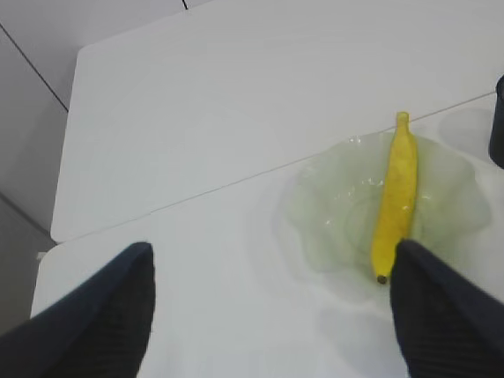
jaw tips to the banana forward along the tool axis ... 36.5 centimetres
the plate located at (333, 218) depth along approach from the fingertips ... 38.8 centimetres
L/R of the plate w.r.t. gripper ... Right
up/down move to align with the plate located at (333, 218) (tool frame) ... Down by 19.7 centimetres
